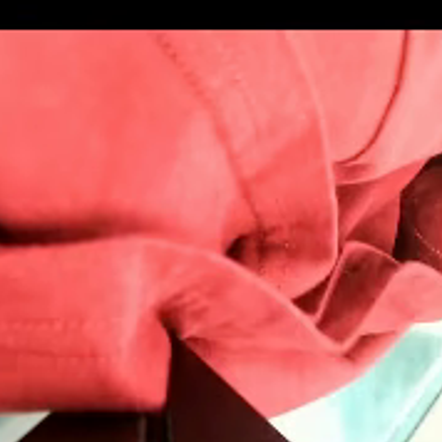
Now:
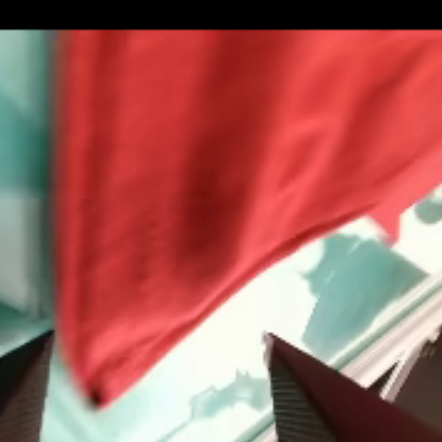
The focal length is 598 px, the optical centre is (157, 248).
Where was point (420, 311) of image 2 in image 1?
[412, 408]
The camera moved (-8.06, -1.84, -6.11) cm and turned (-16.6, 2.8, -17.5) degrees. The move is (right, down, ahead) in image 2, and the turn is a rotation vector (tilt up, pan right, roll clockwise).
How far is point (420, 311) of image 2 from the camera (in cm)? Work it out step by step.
In image 1: (412, 408)
Lens distortion: small
With the camera's turn undone = (412, 408) rotated by (16.6, -2.8, 17.5) degrees = (337, 292)
Parallax in x = 337 - 420 = -83 px
Pixels from centre = 337 - 157 = 180 px
Depth = (focal length * move right - pixels from centre * move ahead) / parallax = (598 * (-8.06) - 180 * (-6.11)) / (-83) = (-4819.88 - (-1099.8)) / (-83) = -3720.08 / (-83) = 44.8 cm
